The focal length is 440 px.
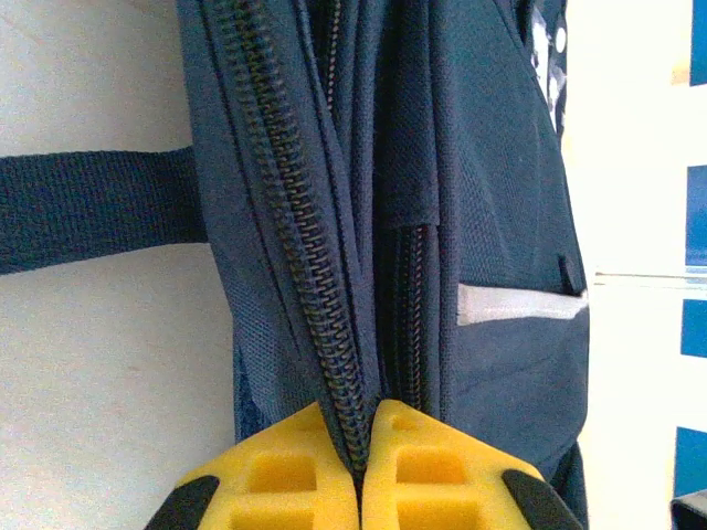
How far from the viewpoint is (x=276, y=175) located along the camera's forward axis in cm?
6.7

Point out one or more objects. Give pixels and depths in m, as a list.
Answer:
- zipper teeth (293,244): 0.069 m

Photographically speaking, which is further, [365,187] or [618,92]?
[618,92]

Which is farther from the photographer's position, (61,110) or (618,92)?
(618,92)

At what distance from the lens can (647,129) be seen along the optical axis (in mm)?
488

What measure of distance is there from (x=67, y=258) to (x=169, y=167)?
3.3 cm

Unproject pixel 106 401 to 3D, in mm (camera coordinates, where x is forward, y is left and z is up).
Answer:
(122, 70, -39)

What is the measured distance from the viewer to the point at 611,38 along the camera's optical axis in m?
0.410

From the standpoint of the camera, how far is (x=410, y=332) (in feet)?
0.340

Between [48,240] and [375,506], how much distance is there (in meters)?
0.089

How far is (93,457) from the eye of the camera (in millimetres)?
119

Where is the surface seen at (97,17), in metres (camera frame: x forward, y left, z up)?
(0.115, 0.069, 0.066)

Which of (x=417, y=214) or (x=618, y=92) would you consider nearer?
(x=417, y=214)

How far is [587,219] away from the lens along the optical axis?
0.661 m

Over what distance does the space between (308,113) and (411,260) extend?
48 mm

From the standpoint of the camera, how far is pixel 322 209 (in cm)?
6.9

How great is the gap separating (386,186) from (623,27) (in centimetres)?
42.9

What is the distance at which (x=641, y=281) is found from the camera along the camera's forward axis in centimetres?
73.6
